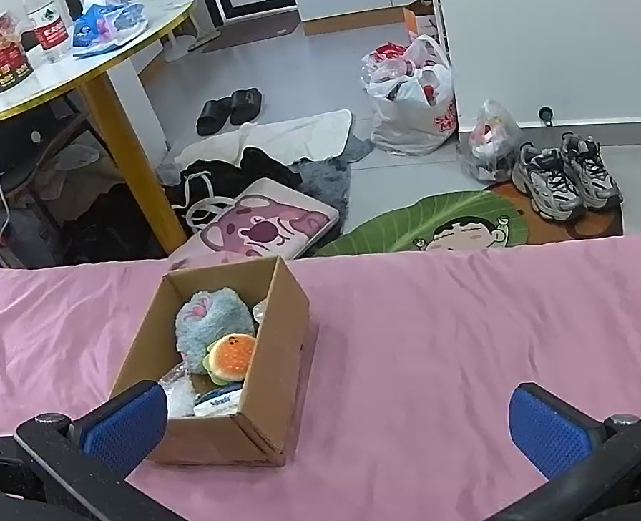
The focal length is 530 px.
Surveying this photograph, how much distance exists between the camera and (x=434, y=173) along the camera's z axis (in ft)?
4.731

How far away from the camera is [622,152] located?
51.73 inches

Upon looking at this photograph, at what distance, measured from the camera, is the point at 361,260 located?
0.663 meters

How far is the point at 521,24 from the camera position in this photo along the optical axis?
3.857 ft

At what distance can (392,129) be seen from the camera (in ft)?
4.873

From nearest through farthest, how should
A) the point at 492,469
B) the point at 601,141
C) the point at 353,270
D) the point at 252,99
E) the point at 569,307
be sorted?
the point at 492,469, the point at 569,307, the point at 353,270, the point at 601,141, the point at 252,99

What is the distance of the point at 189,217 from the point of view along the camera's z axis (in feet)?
4.733

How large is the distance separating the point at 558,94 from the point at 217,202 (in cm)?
98.0

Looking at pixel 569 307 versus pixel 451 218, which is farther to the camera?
pixel 451 218

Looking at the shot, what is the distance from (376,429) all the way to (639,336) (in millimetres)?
289

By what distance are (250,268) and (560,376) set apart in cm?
33.9

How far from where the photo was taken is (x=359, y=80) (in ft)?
6.345

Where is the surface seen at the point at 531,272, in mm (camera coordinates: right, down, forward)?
(241, 14, 577)

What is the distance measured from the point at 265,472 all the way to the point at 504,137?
3.466 feet

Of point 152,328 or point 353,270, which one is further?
point 353,270

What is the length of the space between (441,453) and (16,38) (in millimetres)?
1008

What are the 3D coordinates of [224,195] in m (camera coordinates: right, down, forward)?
(-0.267, -0.179, 1.456)

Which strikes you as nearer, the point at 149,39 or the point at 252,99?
the point at 149,39

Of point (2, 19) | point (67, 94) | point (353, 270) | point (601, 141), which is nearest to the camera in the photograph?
point (353, 270)

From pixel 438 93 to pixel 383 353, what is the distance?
1.013 metres

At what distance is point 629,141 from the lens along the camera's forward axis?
51.40 inches

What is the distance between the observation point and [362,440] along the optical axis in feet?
1.661

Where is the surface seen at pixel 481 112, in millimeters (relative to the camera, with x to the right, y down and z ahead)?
(439, -408, 1382)
